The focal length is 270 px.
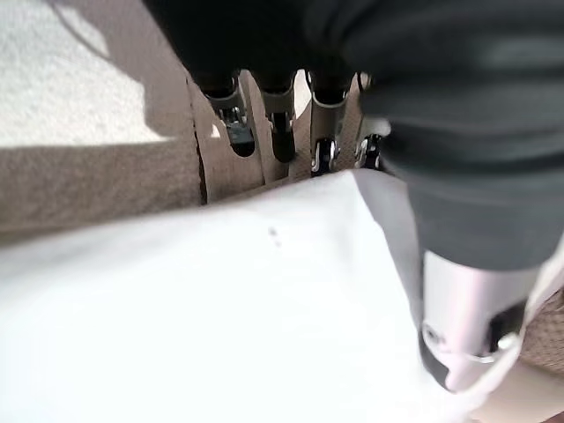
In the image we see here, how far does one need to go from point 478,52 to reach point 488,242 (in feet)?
0.31

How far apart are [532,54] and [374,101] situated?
5.4 centimetres

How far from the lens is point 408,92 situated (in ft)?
0.37

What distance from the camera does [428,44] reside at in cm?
9.9

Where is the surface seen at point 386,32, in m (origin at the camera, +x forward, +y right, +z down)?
(0.105, 0.037, -0.074)

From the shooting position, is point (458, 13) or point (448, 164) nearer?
point (458, 13)

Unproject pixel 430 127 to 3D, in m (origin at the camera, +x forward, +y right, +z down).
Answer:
(0.118, 0.060, -0.043)

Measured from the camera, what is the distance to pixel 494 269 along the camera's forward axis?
0.15 metres

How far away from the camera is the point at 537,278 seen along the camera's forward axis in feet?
0.52

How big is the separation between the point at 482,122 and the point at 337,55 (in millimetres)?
74

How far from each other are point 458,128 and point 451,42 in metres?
0.03

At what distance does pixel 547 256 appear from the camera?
0.15 metres

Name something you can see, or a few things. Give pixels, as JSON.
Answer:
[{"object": "white cloth", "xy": [220, 316]}]

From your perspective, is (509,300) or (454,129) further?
(509,300)

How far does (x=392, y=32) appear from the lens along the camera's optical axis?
10.4cm

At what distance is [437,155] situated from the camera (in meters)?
0.13

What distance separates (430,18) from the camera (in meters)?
0.10

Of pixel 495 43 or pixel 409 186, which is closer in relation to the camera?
pixel 495 43
